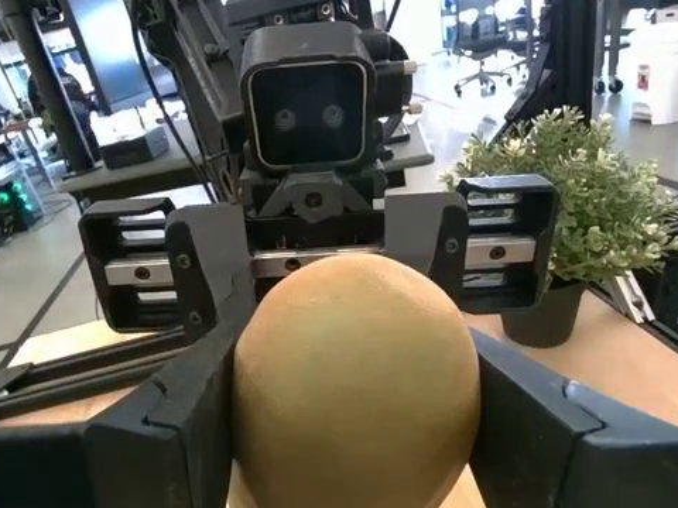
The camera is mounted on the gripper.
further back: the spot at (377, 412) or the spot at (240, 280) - The spot at (240, 280)
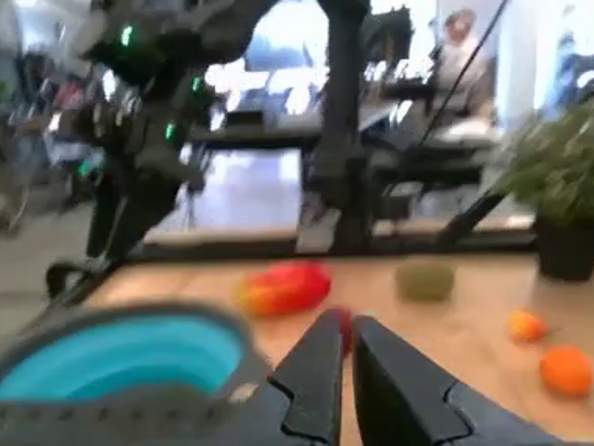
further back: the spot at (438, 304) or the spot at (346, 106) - The spot at (346, 106)
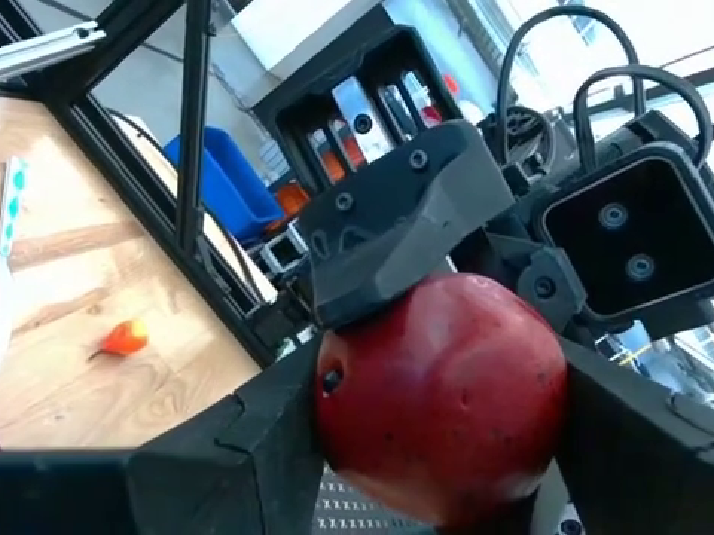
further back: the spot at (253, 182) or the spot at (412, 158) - The spot at (253, 182)
